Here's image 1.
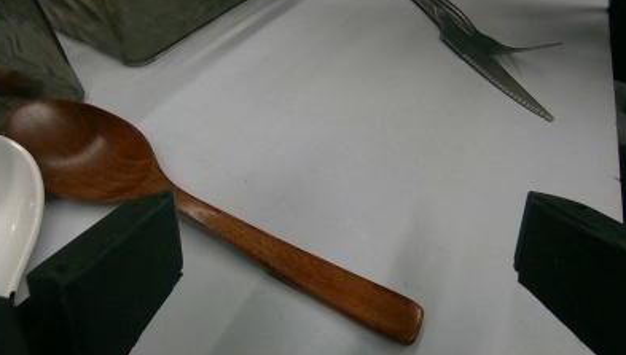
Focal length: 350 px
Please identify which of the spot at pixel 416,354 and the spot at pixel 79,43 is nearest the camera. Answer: The closer one is the spot at pixel 416,354.
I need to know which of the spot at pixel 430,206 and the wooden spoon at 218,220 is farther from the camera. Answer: The spot at pixel 430,206 is deeper.
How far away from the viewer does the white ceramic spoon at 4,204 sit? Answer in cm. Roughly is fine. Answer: 12 cm from the camera.
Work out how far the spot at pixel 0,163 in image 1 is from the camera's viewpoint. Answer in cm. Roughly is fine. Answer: The depth is 13 cm.
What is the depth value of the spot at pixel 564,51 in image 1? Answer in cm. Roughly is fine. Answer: About 26 cm from the camera.
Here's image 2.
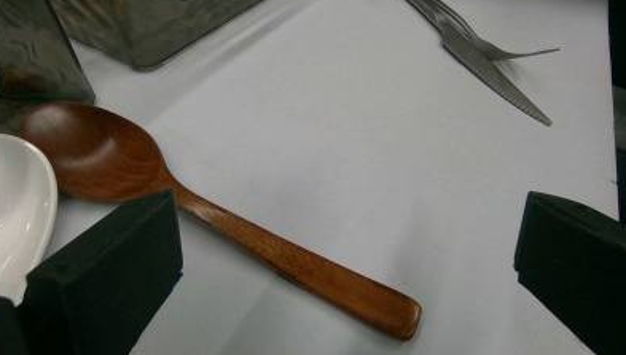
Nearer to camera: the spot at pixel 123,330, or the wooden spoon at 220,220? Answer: That's the spot at pixel 123,330.
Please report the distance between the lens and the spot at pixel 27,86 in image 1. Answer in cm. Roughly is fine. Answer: 15 cm or so.
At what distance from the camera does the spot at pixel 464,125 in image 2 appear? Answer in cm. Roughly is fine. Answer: 20 cm.
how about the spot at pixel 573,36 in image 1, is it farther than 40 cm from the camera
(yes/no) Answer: no
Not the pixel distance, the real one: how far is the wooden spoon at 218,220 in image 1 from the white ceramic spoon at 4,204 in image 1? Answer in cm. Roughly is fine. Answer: Just about 8 cm.
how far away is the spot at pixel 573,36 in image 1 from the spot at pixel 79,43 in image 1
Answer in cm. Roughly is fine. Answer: It comes to 36 cm.
